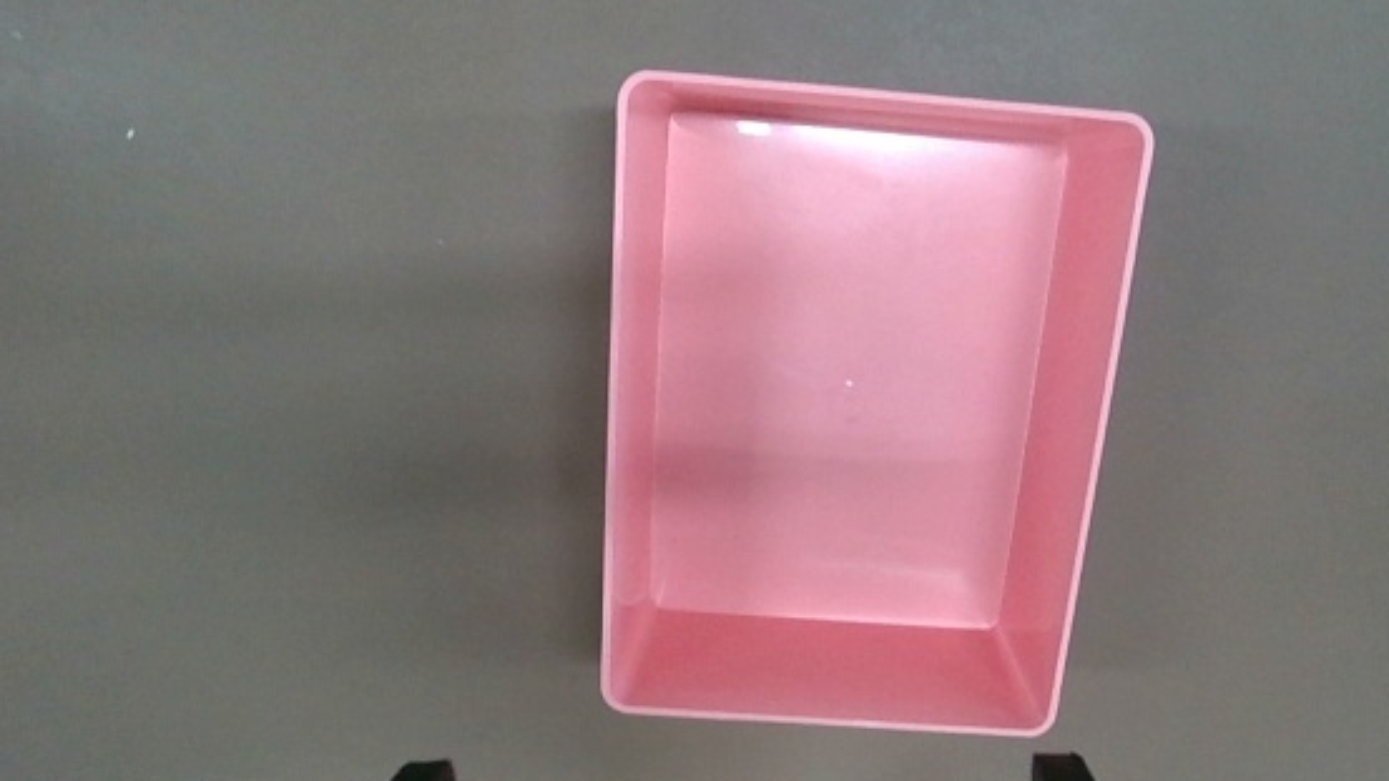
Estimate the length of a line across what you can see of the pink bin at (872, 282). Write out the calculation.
Physical size ≈ 24.3 cm
Edges: (612, 389), (1100, 430)
Size in the image = √((1100 - 612)² + (430 - 389)²) = 490 px
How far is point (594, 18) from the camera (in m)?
0.508
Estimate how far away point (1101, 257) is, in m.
0.480
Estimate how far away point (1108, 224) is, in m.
0.476
